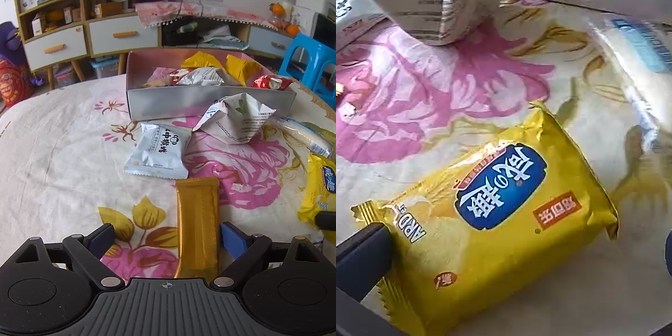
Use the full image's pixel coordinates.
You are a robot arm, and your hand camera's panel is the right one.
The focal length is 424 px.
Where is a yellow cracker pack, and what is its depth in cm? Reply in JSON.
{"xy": [486, 226], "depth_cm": 13.6}
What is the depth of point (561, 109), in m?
0.199
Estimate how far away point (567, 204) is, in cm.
13.6
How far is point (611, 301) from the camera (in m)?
0.141
